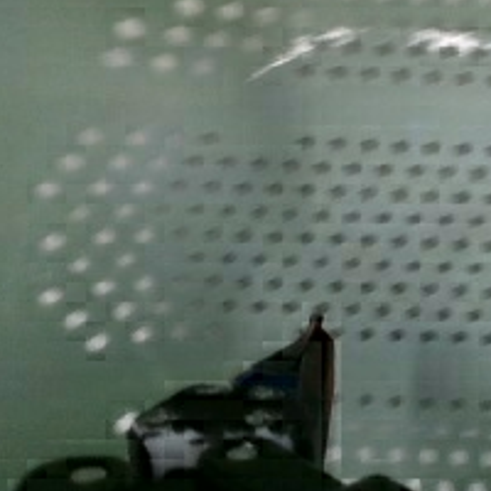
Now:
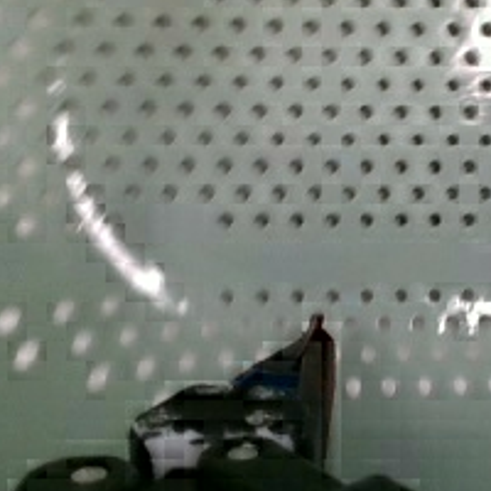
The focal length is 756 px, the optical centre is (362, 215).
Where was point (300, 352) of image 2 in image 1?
on the gripper
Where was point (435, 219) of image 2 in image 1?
out of view
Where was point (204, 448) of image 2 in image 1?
on the gripper
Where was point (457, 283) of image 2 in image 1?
out of view
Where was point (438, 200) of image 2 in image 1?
out of view
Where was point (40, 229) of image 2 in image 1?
out of view
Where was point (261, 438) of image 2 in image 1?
on the gripper
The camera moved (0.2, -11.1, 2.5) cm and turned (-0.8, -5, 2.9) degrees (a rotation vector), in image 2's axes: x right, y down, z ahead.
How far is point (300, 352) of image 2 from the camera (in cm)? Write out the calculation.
Same point in image 1: it moves with the camera, so can't triangulate
Estimated depth ≈ 14.2 cm
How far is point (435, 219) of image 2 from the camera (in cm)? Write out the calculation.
Same point in image 1: out of view, so can't triangulate
Estimated depth ≈ 18.5 cm
